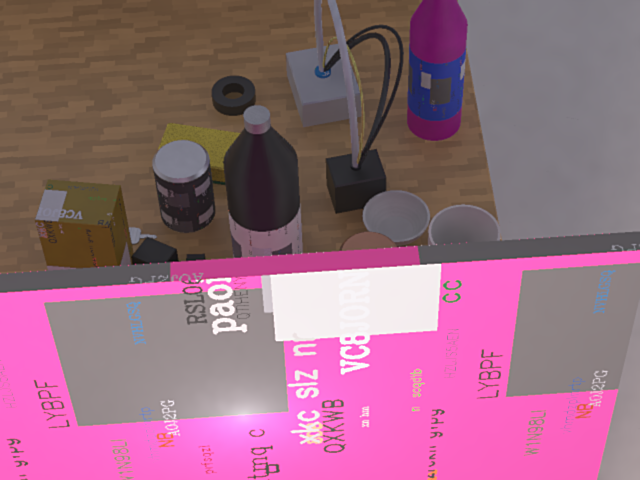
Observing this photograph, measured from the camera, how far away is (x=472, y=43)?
341.4 cm

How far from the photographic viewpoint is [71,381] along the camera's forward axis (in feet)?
4.294

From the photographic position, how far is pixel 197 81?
7.146ft

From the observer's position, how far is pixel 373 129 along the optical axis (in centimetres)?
195.7

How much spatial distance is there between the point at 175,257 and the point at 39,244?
20.0 cm

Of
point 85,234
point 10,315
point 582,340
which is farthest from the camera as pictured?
point 85,234

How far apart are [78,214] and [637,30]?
1961 mm

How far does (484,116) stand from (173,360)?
206.8 cm

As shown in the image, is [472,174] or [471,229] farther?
[472,174]

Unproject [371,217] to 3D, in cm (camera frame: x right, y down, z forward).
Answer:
(6.8, -3.0, 198.8)

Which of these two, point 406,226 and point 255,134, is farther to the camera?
point 406,226

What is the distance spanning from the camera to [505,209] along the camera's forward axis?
10.175 feet

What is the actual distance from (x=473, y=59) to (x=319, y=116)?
1344 mm

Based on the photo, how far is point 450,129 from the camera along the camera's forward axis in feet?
6.838

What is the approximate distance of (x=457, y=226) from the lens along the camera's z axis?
1.915 metres

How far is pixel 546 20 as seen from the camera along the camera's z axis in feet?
11.340

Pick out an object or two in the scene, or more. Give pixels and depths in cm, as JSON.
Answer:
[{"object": "can", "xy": [184, 186], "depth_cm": 192.1}]

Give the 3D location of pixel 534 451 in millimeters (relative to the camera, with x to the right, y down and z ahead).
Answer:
(208, 205, 1454)
